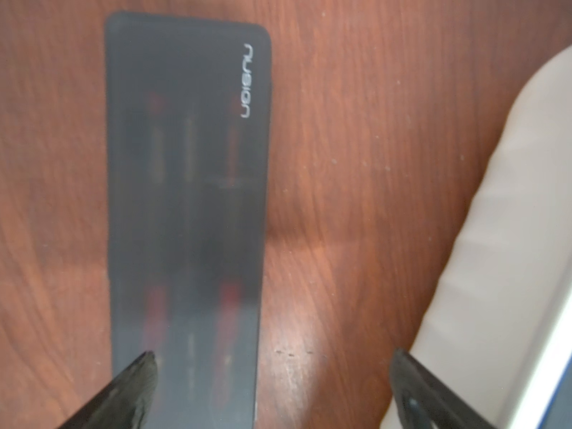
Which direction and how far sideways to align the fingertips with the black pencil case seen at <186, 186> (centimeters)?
4.0 cm left

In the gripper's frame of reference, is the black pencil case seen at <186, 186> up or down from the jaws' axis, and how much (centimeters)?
5.2 cm up

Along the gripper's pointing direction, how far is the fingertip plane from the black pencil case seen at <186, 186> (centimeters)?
4.1 cm

